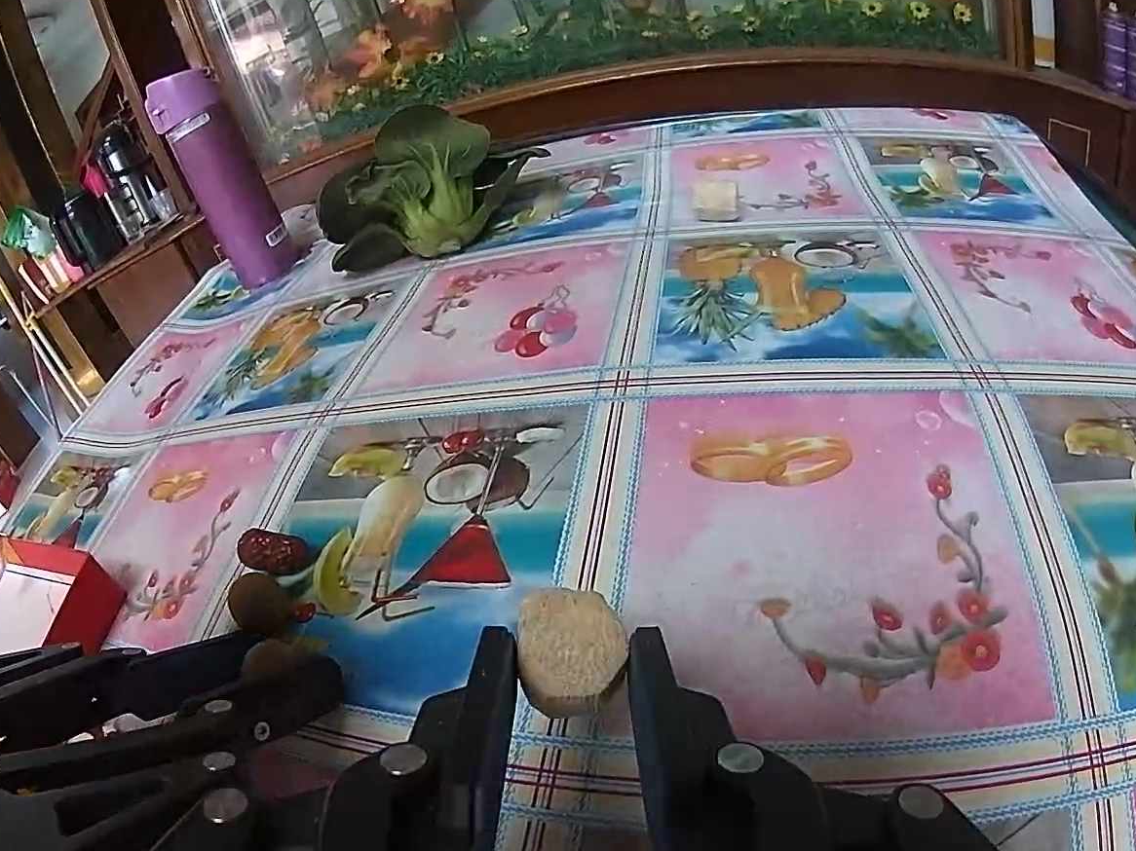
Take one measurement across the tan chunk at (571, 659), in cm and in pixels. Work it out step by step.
True span ~ 2.6 cm
Edges: (571, 589), (571, 716)
Span in pixels = 716 - 589 = 127 px
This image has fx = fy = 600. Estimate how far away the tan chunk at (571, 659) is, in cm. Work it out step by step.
Depth = focal length * true span / span in pixels = 600 * 2.6 / 127 = 12.3 cm
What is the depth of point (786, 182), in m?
0.347
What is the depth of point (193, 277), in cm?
122.7
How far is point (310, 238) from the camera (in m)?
0.523
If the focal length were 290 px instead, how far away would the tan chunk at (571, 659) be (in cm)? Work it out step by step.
Depth = focal length * true span / span in pixels = 290 * 2.6 / 127 = 5.9 cm
